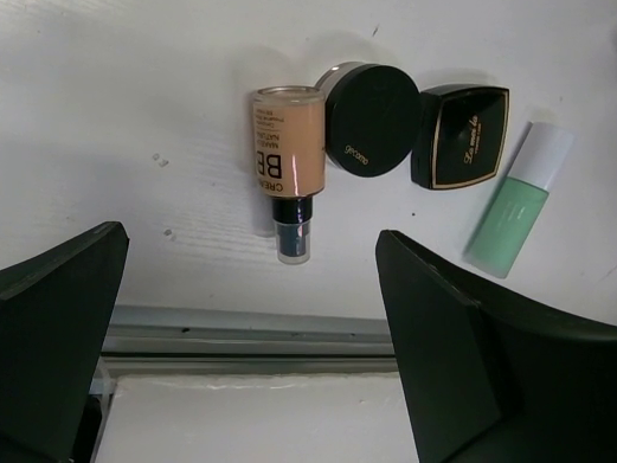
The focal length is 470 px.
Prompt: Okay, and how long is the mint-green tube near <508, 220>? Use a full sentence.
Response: Taking its longest dimension, the mint-green tube near <508, 220> measures about 0.070 m.

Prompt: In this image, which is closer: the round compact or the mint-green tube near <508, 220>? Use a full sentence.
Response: Between the mint-green tube near <508, 220> and the round compact, the nearer to the camera turns out to be the round compact.

